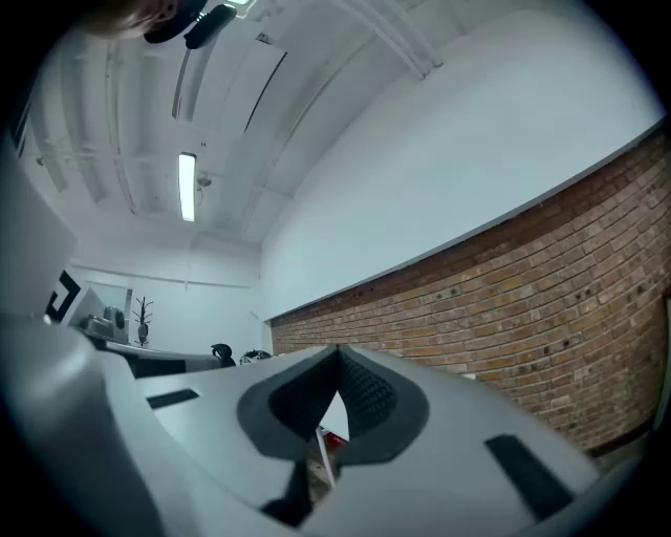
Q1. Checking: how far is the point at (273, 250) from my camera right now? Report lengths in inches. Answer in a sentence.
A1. In this image, the depth of the point at (273, 250) is roughly 108.7 in.

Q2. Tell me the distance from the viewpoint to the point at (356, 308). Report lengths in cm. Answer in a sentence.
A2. Seen from the camera, the point at (356, 308) lies at a depth of 127.7 cm.

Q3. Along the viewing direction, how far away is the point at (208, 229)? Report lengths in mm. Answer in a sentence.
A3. From the lens, the point at (208, 229) is about 2704 mm away.

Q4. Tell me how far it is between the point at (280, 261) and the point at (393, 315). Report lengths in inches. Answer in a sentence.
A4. The segment joining the point at (280, 261) and the point at (393, 315) has a length of 74.2 in.

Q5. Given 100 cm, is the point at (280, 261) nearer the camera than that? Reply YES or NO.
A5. NO.

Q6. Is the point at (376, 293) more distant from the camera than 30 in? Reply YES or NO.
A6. YES.

